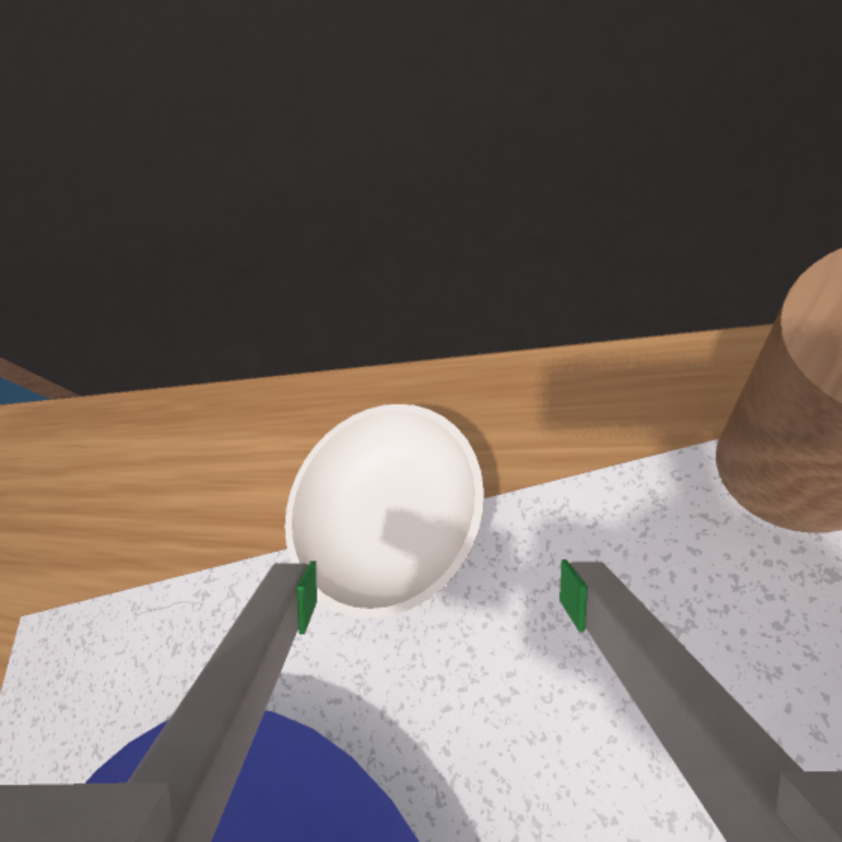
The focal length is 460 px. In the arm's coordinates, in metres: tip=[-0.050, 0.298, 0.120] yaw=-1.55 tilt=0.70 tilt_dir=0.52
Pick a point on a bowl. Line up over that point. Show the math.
Bowl: at (385, 510)
Where the gripper would land if it went straight down: (482, 598)
Offset right in the picture ~ -0.037 m
Offset up in the picture ~ 0.036 m
Picture right, in the arm's axes = (cos(yaw), sin(yaw)) = (cos(-1.55), sin(-1.55)) = (0.021, -1.000)
Picture up, in the arm's axes = (-sin(yaw), cos(yaw)) = (1.000, 0.021)
Move = offset right * picture right + offset up * picture up = -0.037 * (0.021, -1.000) + 0.036 * (1.000, 0.021) = (0.035, 0.038) m
Goal = tip + move = (-0.050, 0.298) + (0.035, 0.038) = (-0.015, 0.336) m
Distance to move = sqrt(0.035**2 + 0.038**2) = 0.052 m
Lined up before the move (within 0.02 m)? 0.052 >= 0.02, so no
